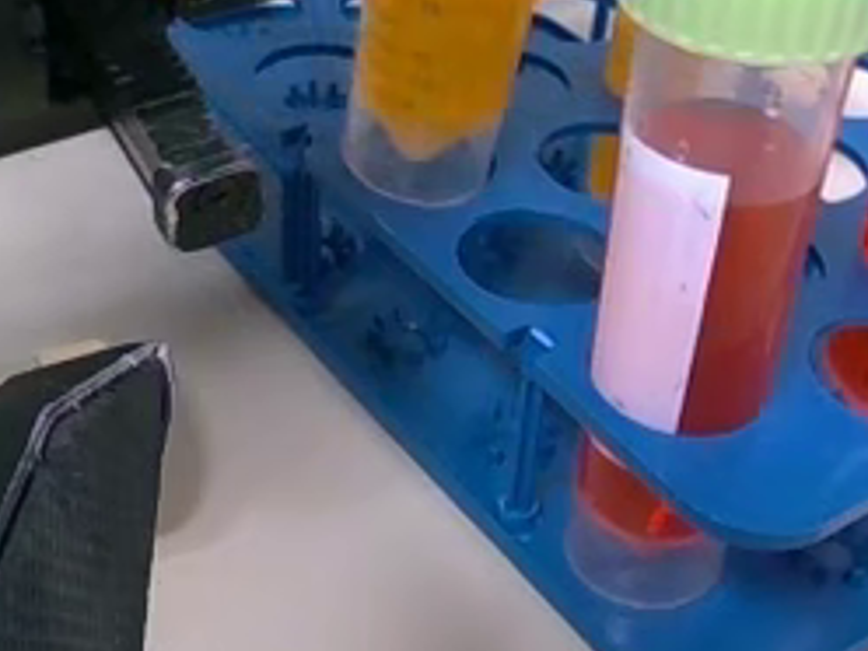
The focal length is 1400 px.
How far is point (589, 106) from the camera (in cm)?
26.6
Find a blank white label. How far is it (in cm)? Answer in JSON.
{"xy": [670, 211], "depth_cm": 17.2}
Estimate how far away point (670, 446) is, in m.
0.191
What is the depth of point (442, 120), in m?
0.228
